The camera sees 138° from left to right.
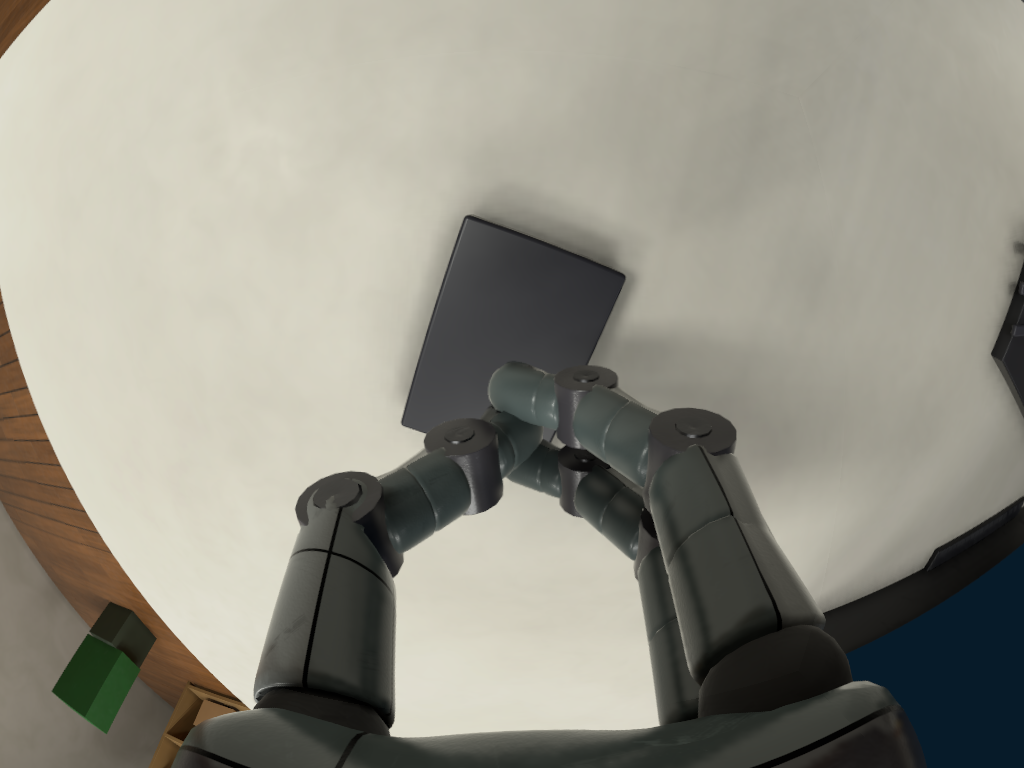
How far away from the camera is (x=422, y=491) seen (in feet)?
0.290

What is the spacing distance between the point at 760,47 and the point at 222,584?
0.520 metres

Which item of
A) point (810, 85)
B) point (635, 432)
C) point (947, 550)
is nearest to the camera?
point (635, 432)

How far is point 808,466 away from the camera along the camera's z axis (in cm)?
22.6

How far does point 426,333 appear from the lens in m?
0.175

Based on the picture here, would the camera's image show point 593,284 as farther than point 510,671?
No

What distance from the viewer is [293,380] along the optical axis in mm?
202

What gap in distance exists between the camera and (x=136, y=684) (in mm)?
2271

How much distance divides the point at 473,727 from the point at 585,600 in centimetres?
28.7

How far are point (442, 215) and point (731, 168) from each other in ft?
0.437

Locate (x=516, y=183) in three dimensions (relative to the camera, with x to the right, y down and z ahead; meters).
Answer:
(0.002, -0.084, 0.165)

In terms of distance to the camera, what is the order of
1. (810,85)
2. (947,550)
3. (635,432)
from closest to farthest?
(635,432)
(810,85)
(947,550)

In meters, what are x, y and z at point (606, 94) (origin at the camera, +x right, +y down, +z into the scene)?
(0.040, -0.123, 0.148)

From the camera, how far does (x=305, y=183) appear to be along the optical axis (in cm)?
16.2

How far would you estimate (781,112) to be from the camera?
0.145m

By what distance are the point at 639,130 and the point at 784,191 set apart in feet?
0.259

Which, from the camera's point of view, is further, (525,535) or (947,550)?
(947,550)

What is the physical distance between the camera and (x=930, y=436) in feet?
0.723

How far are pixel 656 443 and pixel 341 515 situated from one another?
61 mm

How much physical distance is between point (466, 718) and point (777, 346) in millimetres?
468

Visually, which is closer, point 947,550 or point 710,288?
point 710,288

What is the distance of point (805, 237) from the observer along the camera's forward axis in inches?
6.67

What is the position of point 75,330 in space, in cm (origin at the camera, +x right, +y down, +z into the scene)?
(-31.2, -3.8, 18.6)
